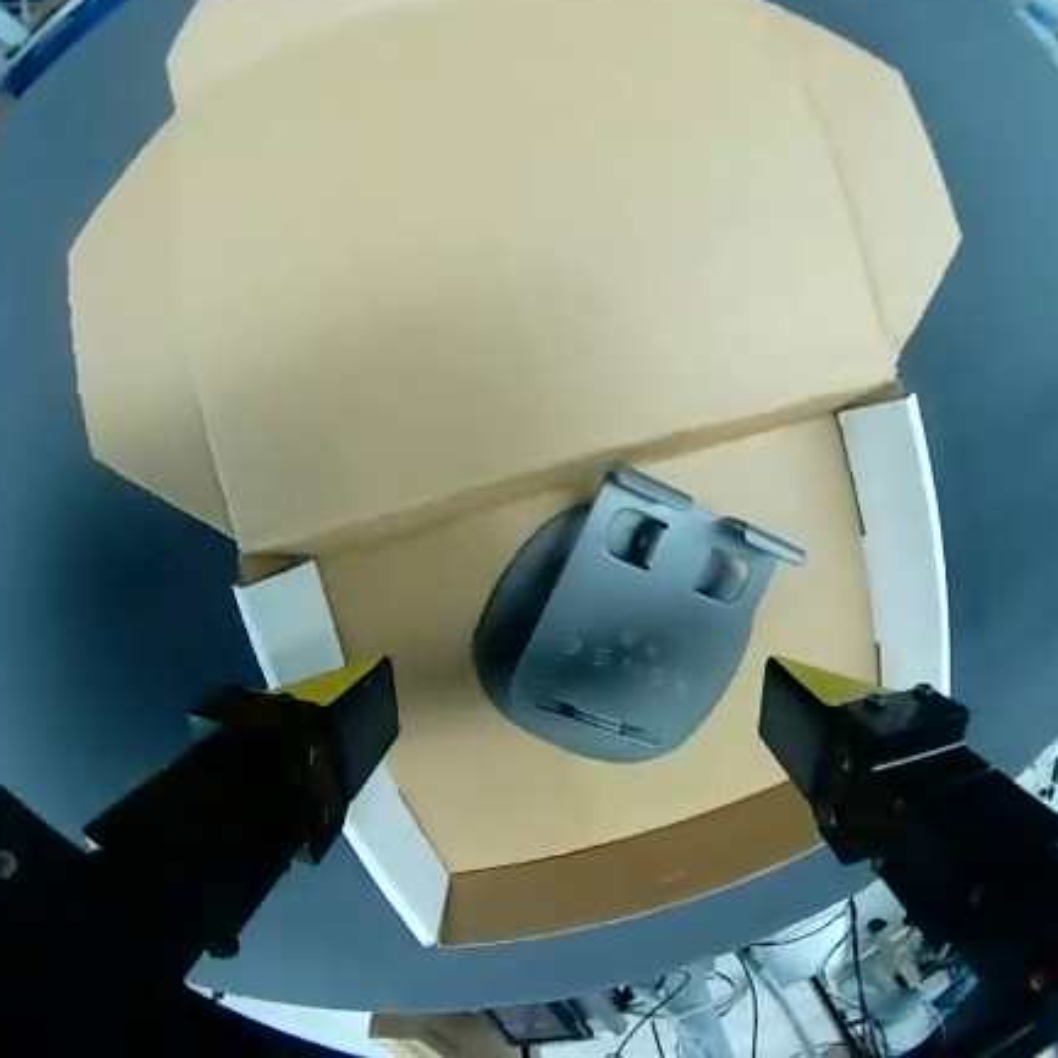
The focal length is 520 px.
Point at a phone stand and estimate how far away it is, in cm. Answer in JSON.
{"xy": [616, 629], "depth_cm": 14.5}
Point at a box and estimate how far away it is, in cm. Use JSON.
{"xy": [888, 533], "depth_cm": 16.2}
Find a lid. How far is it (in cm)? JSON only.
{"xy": [507, 228], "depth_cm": 11.2}
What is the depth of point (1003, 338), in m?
0.179
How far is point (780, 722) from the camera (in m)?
0.097
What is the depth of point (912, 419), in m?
0.135
